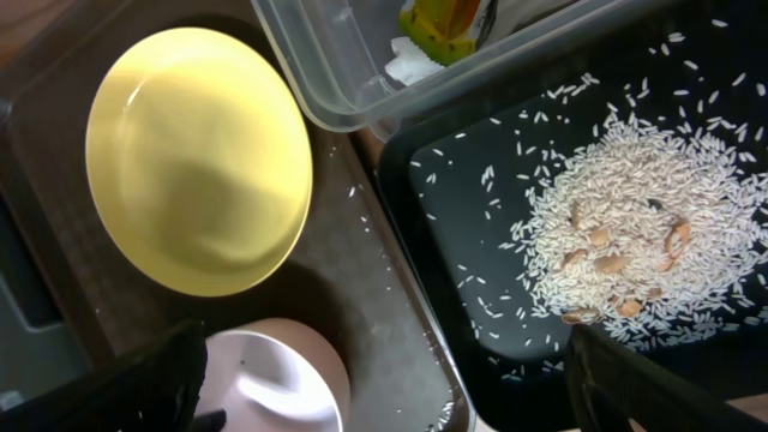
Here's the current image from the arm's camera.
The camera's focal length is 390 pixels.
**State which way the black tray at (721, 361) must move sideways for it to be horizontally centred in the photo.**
left

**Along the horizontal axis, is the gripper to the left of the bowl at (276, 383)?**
no

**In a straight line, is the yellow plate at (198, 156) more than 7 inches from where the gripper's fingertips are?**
yes

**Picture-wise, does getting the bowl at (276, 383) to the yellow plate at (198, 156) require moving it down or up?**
up

